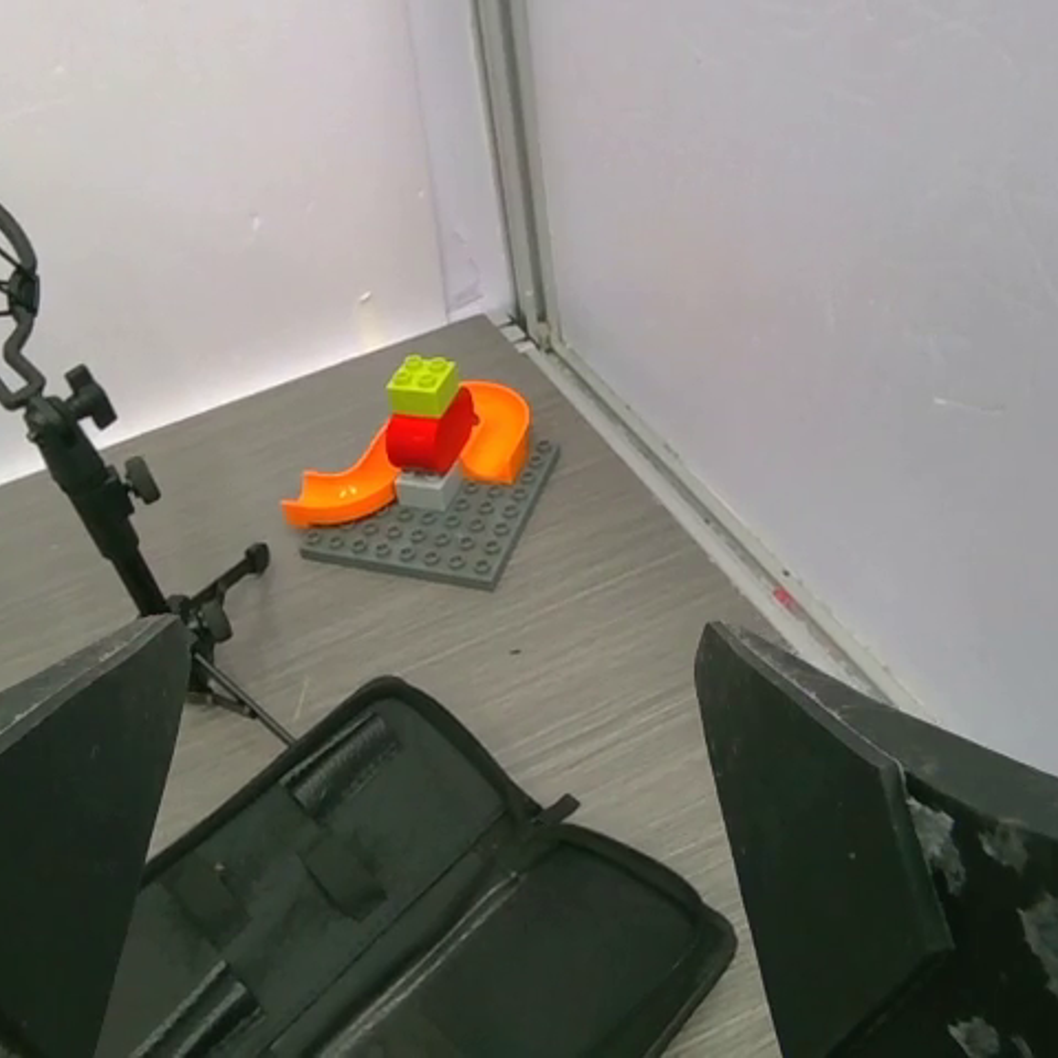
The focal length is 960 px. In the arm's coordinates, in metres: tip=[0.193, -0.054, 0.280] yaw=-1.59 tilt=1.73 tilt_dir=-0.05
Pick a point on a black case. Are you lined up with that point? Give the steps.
Black case: pixel (384, 913)
Where the gripper would land if it went straight down: below the picture
Offset right in the picture ≈ -0.077 m
Offset up in the picture ≈ 0.093 m
Picture right, in the arm's axes = (cos(yaw), sin(yaw)) = (cos(-1.59), sin(-1.59)) = (-0.019, -1.000)
Picture up, in the arm's axes = (-sin(yaw), cos(yaw)) = (1.000, -0.019)
Move = offset right × picture right + offset up × picture up = -0.077 × (-0.019, -1.000) + 0.093 × (1.000, -0.019) = (0.094, 0.075) m
Goal = tip + move = (0.193, -0.054) + (0.094, 0.075) = (0.287, 0.021) m
Length of the move = √(0.094² + 0.075²) = 0.120 m
Lined up (within 0.02 m)? 0.120 ≥ 0.02, so no
